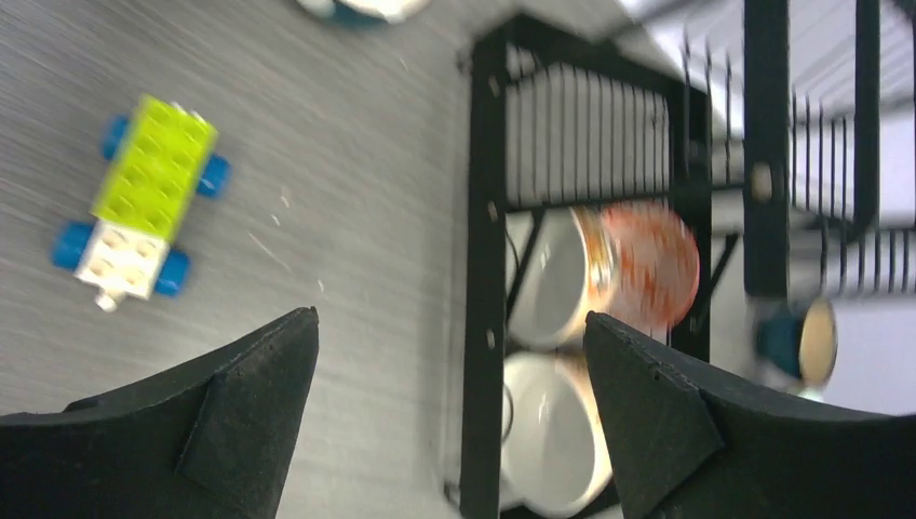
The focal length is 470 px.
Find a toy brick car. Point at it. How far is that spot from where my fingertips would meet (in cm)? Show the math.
Where the fingertips would meet: pixel (450, 318), depth ≈ 14.9 cm
Toy brick car: pixel (119, 254), depth ≈ 25.0 cm
Ahead = object depth - fingertip depth = 25.0 - 14.9 = 10.1 cm
Right of the fingertips ≈ -18.0 cm
Down from the fingertips ≈ -2.2 cm
Distance = √(ahead² + right² + down²) = √(10.1² + (-18.0)² + (-2.2)²) = 20.8 cm
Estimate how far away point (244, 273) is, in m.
0.310
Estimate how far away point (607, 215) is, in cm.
43.9
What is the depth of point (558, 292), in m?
0.335
